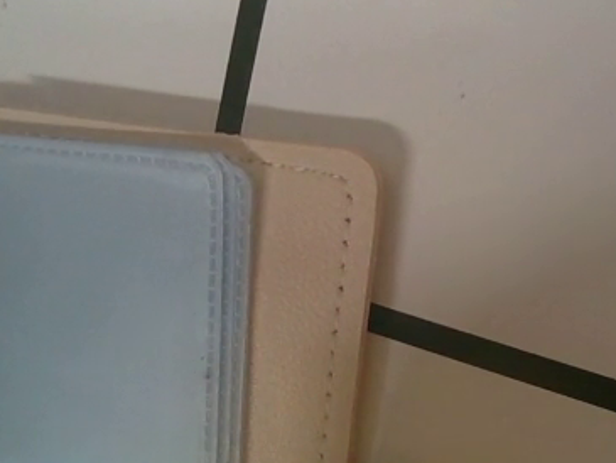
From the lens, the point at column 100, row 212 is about 9 cm away.
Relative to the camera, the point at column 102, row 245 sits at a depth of 9 cm.
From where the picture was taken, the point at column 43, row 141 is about 10 cm away.
